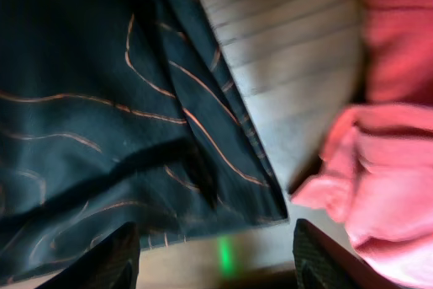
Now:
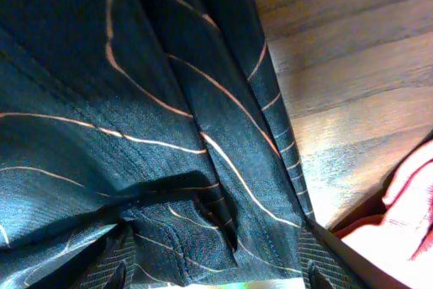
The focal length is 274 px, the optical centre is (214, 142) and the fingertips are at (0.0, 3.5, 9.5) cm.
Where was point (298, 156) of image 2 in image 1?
[254, 126]
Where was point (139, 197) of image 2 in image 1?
[141, 161]
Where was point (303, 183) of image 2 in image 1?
[261, 148]
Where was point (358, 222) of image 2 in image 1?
[309, 179]
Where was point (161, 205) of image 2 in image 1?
[158, 165]
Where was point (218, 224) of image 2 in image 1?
[201, 183]
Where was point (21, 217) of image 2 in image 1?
[57, 178]
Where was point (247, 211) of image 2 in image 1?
[222, 171]
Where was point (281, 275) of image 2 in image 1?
[254, 225]
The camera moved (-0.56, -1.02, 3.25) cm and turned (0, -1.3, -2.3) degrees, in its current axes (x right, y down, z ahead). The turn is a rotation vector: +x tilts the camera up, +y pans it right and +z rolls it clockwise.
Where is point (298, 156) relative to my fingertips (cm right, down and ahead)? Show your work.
Same point in image 1: (254, 126)
Lens distortion: small
With the camera's turn undone = (254, 126) rotated by (0, 1.3, 2.3) degrees = (261, 128)
Shift in x = 261 − 298 = -37 px
Pixels from centre = 261 − 214 = 47 px
Depth = (focal length × move right − pixels from centre × move ahead) / shift = (274 × (-0.56) − 47 × 3.25) / (-37) = (-153.44 − 152.75) / (-37) = -306.19 / (-37) = 8.3 cm
Right of the camera = (x − centre x) × depth / focal length = (298 − 214) × 8.3 / 274 = 2.5 cm
Down from the camera = (y − centre y) × depth / focal length = (156 − 142) × 8.3 / 274 = 0.4 cm
From the fingertips = (right, down, depth) − fingertips = (2.5, 0.4, 8.3) − (0.0, 3.5, 9.5) = (2.5, -3.1, -1.2) cm
If I closed now, would that point be between the fingertips? no
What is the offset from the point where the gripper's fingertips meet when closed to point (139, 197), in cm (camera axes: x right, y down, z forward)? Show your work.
Same point in image 1: (141, 161)
Lens distortion: small
With the camera's turn undone = (141, 161) rotated by (0, 1.3, 2.3) degrees = (147, 158)
Shift in y = 158 − 197 = -39 px
Pixels from centre = 158 − 142 = 16 px
Depth = (focal length × move down − pixels from centre × move ahead) / shift = (274 × (-1.02) − 16 × 3.25) / (-39) = (-279.48 − 52) / (-39) = -331.48 / (-39) = 8.5 cm
Right of the camera = (x − centre x) × depth / focal length = (139 − 214) × 8.5 / 274 = -2.3 cm
Down from the camera = (y − centre y) × depth / focal length = (197 − 142) × 8.5 / 274 = 1.7 cm
From the fingertips = (right, down, depth) − fingertips = (-2.3, 1.7, 8.5) − (0.0, 3.5, 9.5) = (-2.3, -1.8, -1.0) cm
If I closed now, would that point be between the fingertips? no
